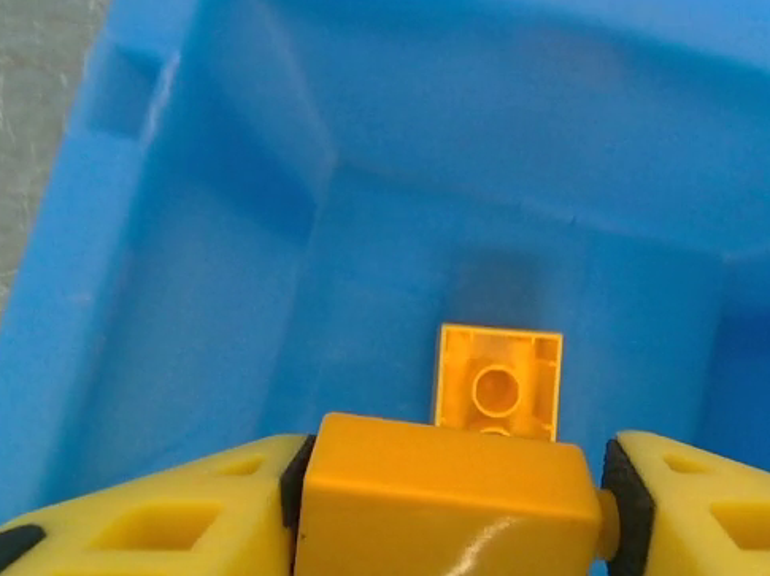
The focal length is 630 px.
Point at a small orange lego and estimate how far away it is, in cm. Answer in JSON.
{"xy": [499, 375], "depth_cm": 16.0}
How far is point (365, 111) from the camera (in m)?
0.134
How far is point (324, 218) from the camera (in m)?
0.183
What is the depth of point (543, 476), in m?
0.080
